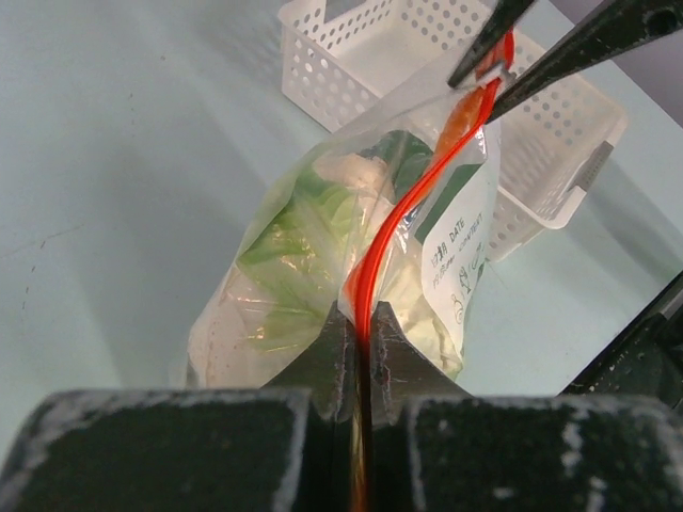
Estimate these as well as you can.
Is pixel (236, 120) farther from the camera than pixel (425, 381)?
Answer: Yes
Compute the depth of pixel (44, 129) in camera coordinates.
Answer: 14.9 inches
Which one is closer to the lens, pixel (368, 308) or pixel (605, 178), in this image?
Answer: Pixel (368, 308)
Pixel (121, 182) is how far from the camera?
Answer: 14.6 inches
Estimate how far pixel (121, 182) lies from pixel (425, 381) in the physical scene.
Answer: 13.9 inches
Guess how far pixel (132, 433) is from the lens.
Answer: 1.3 inches
